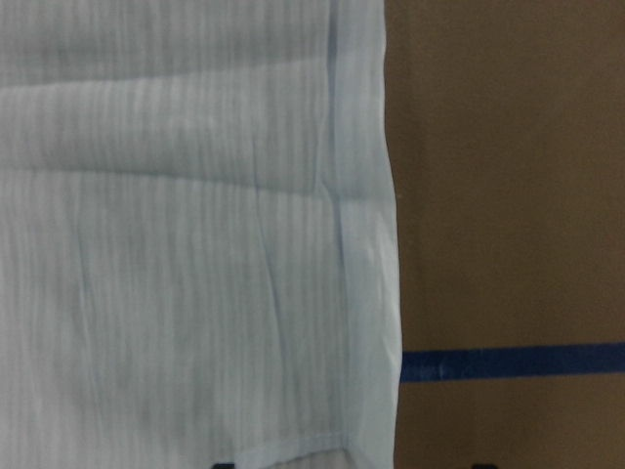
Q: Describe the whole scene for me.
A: A light, finely striped cloth with several creases covers the left side of the view, with a folded-looking band along its right edge. The right side is a plain brown surface with a dark blue stripe running across it near the bottom. Small dark tips poke in at the bottom edge, probably the gripper's.
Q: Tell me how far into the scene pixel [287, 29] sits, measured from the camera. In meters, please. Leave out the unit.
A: 0.144
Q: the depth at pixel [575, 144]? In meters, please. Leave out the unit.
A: 0.147
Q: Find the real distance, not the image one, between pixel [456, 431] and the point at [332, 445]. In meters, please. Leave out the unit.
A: 0.041
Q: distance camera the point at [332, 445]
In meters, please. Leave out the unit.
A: 0.147
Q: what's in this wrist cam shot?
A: A creased, pale striped piece of fabric lying on a brown surface that has a dark blue stripe across it.
